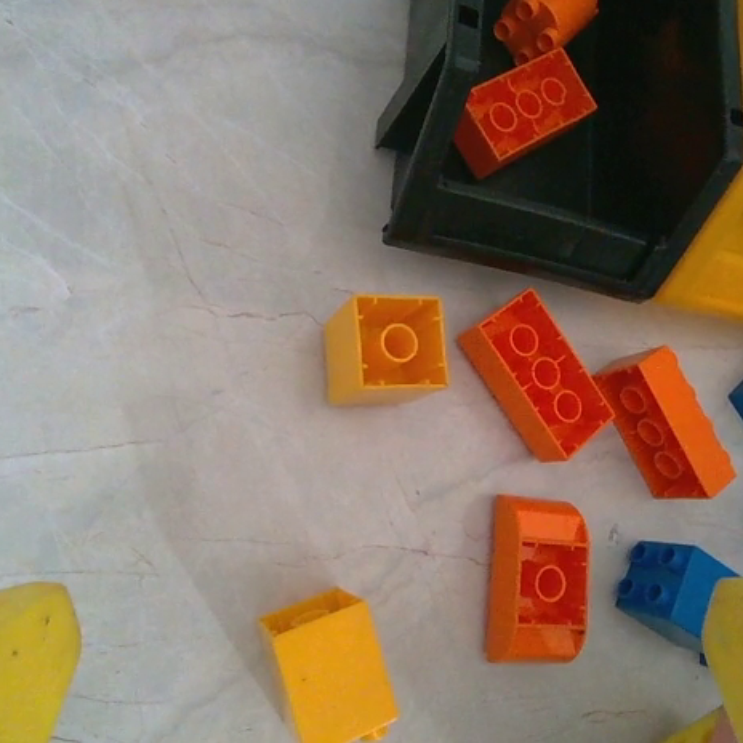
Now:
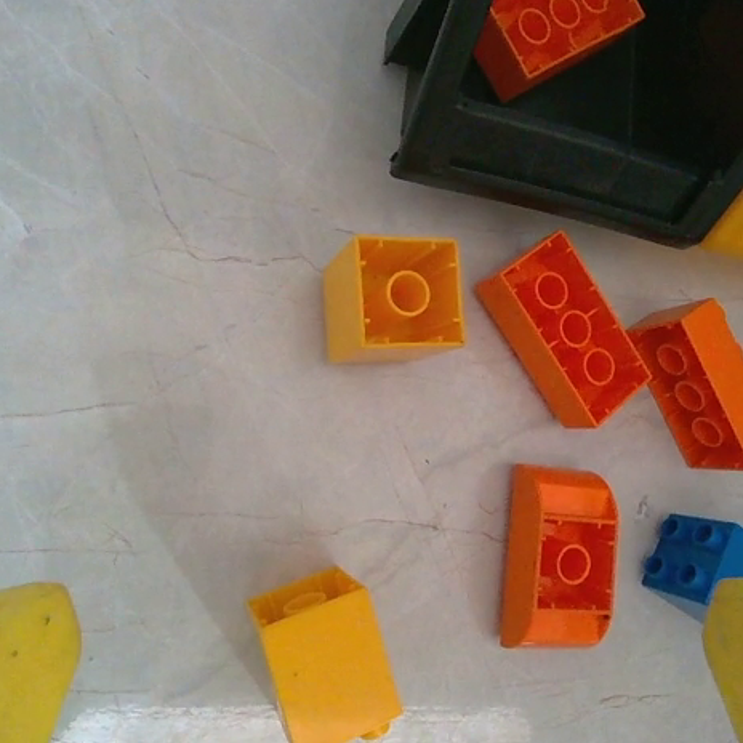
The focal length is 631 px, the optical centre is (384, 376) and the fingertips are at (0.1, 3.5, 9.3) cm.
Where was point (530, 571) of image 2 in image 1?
[512, 590]
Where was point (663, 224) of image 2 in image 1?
[619, 282]
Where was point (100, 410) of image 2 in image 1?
[130, 447]
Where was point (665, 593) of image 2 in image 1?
[636, 612]
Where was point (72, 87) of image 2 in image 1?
[111, 171]
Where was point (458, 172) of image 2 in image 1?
[441, 239]
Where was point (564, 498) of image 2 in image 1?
[540, 524]
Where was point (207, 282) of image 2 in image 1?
[223, 335]
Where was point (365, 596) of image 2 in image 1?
[365, 609]
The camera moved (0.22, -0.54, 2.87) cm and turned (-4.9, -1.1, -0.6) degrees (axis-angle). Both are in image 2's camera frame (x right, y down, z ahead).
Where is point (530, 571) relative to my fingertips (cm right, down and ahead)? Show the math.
In image 1: (512, 590)
Lens distortion: small
With the camera's turn undone = (512, 590) rotated by (4.9, 1.1, 0.6) degrees = (519, 533)
Parallax in y = 533 - 571 = -38 px
Pixels from centre = 533 - 376 = 157 px
Depth = (focal length * move down - pixels from centre * move ahead) / parallax = (631 * (-0.54) - 157 * 2.87) / (-38) = (-340.74 - 450.59) / (-38) = -791.33 / (-38) = 20.8 cm
Right of the camera = (x - centre x) * depth / focal length = (530 - 384) * 20.8 / 631 = 4.8 cm
Down from the camera = (y - centre y) * depth / focal length = (571 - 376) * 20.8 / 631 = 6.4 cm
Offset = (right, down, depth) - fingertips = (4.8, 6.4, 20.8) - (0.1, 3.5, 9.3) = (4.7, 2.9, 11.5) cm
Between the fingers? no
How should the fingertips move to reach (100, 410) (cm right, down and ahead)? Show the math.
In image 1: (130, 447)
Lens distortion: small
With the camera's turn undone = (130, 447) rotated by (4.9, 1.1, 0.6) degrees = (145, 390)
Parallax in x = 145 - 100 = 45 px
Pixels from centre = 145 - 384 = -239 px
Depth = (focal length * move right - pixels from centre * move ahead) / parallax = (631 * 0.22 - (-239) * 2.87) / 45 = (138.82 - (-685.93)) / 45 = 824.75 / 45 = 18.3 cm
Right of the camera = (x - centre x) * depth / focal length = (100 - 384) * 18.3 / 631 = -8.2 cm
Down from the camera = (y - centre y) * depth / focal length = (410 - 376) * 18.3 / 631 = 1.0 cm
Offset = (right, down, depth) - fingertips = (-8.2, 1.0, 18.3) - (0.1, 3.5, 9.3) = (-8.3, -2.5, 9.0) cm
Between the fingers? no
